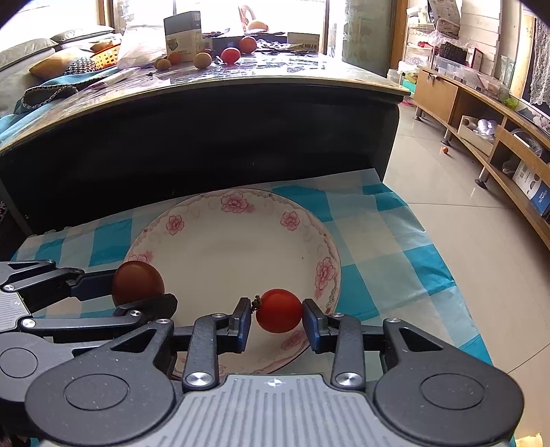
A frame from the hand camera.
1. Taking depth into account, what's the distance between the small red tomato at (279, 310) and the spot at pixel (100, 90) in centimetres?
45.9 centimetres
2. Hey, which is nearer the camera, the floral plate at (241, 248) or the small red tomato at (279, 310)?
the small red tomato
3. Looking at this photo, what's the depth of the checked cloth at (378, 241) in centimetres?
24.5 centimetres
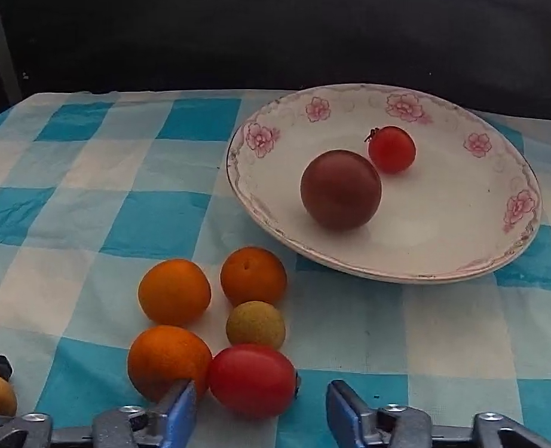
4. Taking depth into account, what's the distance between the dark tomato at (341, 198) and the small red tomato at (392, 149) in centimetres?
6.7 centimetres
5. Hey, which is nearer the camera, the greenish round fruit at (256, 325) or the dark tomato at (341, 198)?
the greenish round fruit
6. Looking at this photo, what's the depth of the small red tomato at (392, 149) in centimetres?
26.4 centimetres
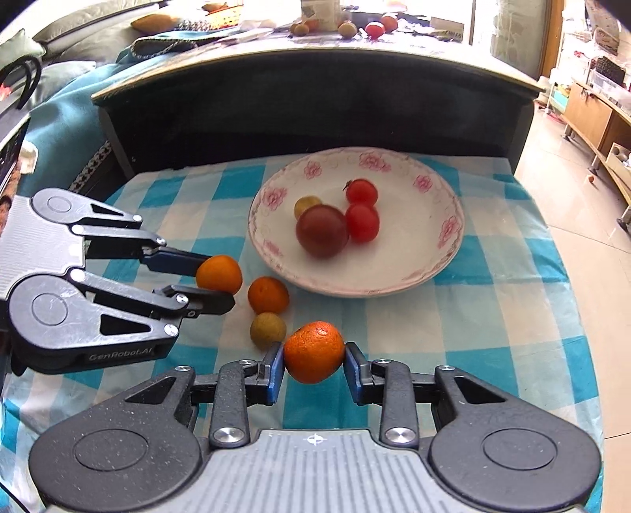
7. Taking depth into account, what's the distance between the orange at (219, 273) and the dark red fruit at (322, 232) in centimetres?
8.1 centimetres
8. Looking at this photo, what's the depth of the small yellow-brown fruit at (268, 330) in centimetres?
19.7 centimetres
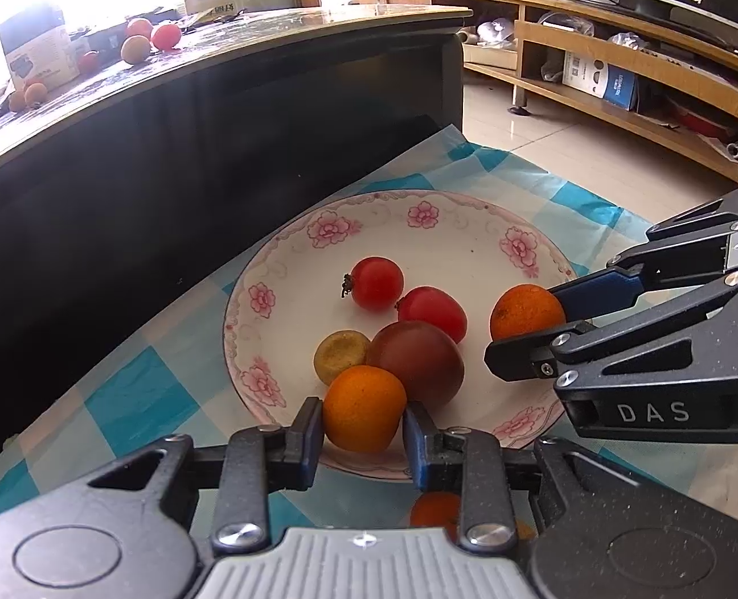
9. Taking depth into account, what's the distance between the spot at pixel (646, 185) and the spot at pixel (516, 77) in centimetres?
50.2 centimetres
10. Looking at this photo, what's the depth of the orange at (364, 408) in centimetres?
14.3 centimetres
